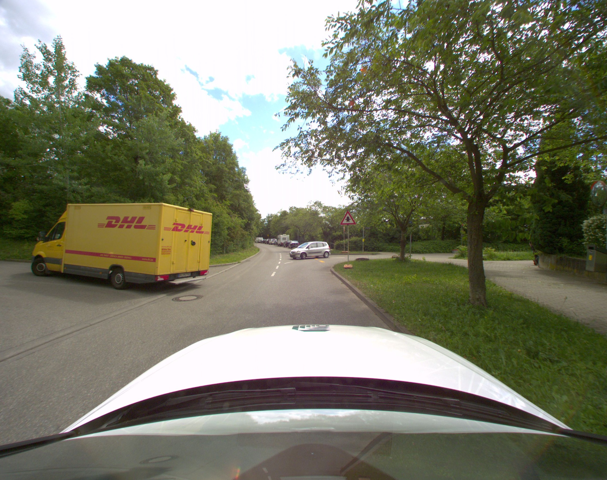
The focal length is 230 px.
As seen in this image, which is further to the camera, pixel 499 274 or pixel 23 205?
pixel 23 205

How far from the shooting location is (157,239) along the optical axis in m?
6.60

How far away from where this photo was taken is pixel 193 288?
300 inches

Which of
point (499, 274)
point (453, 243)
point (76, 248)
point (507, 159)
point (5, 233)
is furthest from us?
point (453, 243)

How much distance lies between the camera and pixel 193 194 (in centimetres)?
1976

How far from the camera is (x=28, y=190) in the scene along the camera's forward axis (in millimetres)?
12875

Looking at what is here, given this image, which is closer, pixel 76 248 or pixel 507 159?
pixel 507 159

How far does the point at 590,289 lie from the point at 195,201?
2042 centimetres

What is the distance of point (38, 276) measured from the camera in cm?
848

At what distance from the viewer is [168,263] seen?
21.9 feet

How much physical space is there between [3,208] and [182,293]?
50.4 ft

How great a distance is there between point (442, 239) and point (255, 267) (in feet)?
80.9

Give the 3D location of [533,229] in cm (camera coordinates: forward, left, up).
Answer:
(1123, -1116, 46)

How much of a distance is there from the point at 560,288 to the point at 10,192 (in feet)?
82.3

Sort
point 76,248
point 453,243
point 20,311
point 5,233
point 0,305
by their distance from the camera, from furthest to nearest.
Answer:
point 453,243
point 5,233
point 76,248
point 0,305
point 20,311

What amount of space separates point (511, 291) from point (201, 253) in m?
9.31

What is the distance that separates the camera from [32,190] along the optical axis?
13158 mm

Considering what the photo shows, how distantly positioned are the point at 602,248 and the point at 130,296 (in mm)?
14395

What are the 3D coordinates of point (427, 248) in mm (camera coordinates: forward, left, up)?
(24383, -12872, -994)

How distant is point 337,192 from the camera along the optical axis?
24.5 feet

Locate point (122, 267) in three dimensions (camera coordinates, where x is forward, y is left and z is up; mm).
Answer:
(7395, 6035, -915)

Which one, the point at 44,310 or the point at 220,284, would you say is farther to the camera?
the point at 220,284

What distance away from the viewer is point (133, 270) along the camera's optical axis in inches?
269
